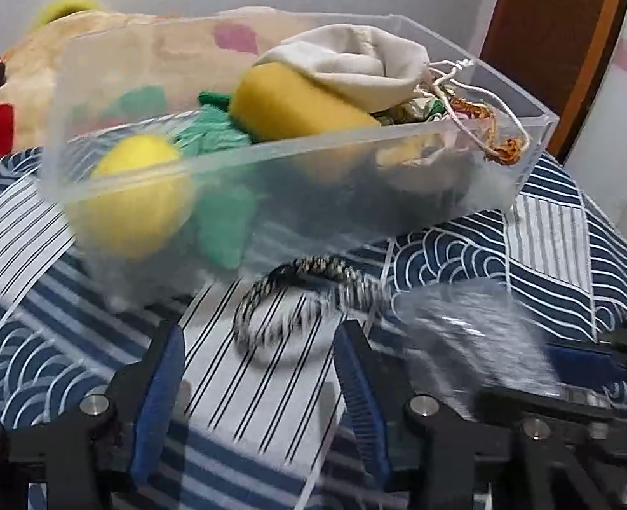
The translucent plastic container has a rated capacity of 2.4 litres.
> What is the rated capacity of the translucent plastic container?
The rated capacity of the container is 2.4 litres.
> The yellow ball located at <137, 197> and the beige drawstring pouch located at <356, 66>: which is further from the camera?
The beige drawstring pouch
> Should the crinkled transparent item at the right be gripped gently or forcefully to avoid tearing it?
Gently
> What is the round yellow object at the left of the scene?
Ball
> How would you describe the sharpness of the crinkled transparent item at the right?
Blurred and indistinct
